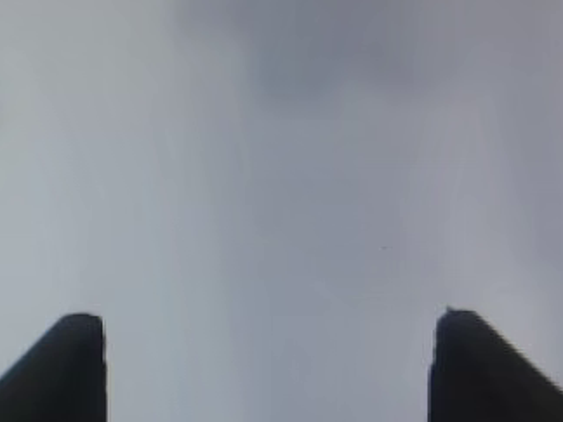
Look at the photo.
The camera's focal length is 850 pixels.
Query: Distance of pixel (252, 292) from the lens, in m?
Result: Approximately 0.288 m
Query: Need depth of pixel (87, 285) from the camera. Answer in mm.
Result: Approximately 279 mm
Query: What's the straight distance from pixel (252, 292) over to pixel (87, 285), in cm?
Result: Approximately 5.4 cm
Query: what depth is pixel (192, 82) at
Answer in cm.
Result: Approximately 27.8 cm
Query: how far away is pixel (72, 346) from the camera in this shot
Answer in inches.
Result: Approximately 4.1 in
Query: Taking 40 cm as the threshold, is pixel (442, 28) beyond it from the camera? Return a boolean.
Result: False
